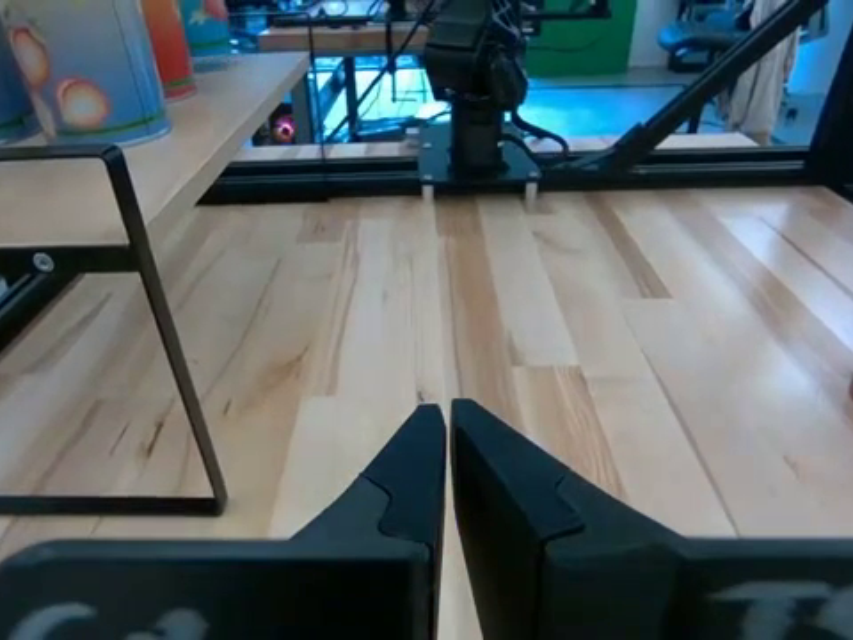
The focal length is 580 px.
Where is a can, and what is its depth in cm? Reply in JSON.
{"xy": [77, 41], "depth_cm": 27.1}
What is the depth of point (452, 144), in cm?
61.0
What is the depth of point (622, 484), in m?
0.293
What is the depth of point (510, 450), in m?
0.082
